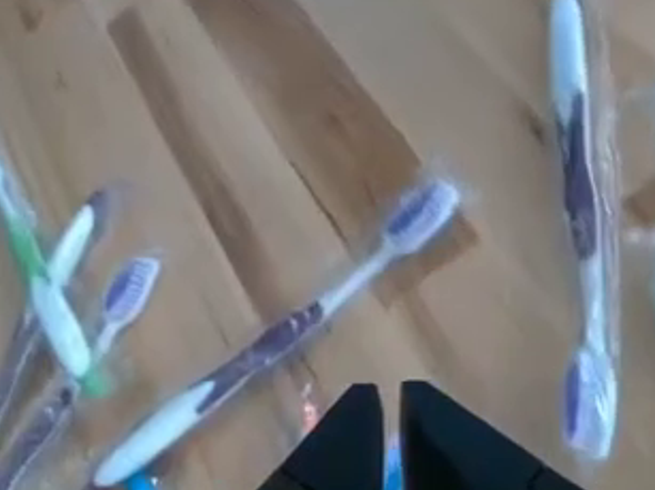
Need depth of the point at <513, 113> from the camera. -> 263 millimeters
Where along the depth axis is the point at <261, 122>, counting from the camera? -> 310 millimeters
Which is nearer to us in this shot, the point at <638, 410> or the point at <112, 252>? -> the point at <638, 410>
